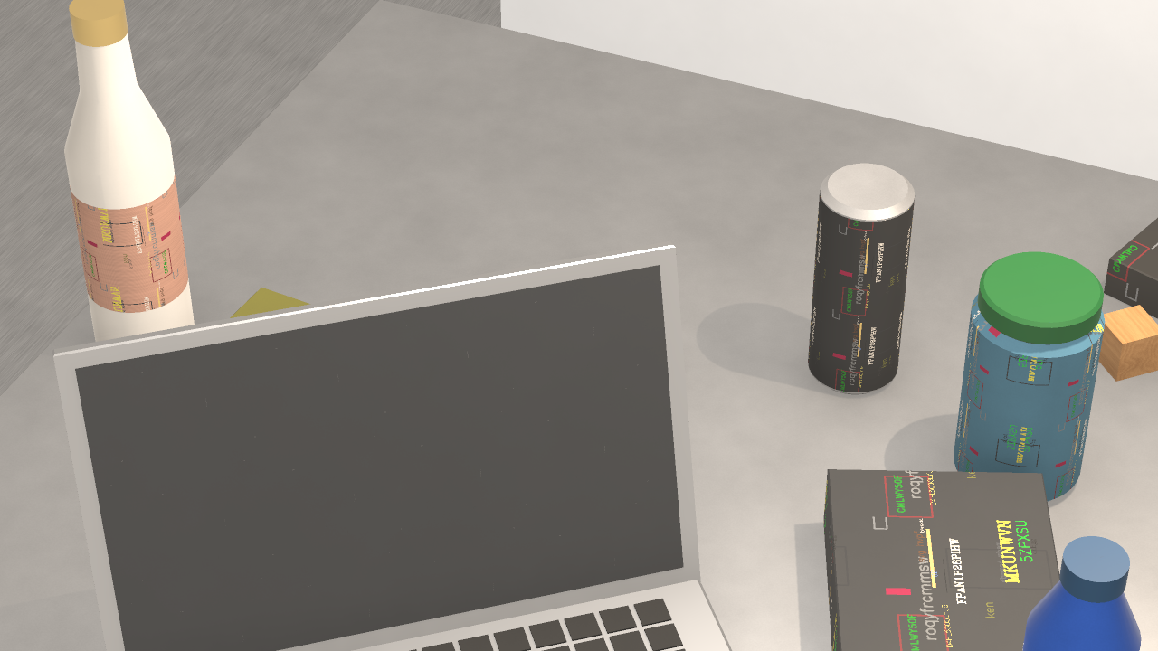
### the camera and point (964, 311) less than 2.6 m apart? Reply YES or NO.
YES

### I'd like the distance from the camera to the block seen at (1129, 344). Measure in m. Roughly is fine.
1.4

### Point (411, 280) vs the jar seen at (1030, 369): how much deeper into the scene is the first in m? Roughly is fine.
0.2

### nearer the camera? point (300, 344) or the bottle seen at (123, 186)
point (300, 344)

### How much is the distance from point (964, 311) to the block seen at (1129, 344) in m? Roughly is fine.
0.1

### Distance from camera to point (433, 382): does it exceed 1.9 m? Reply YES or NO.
NO

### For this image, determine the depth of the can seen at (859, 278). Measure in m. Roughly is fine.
1.4

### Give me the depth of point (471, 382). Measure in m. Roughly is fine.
1.2

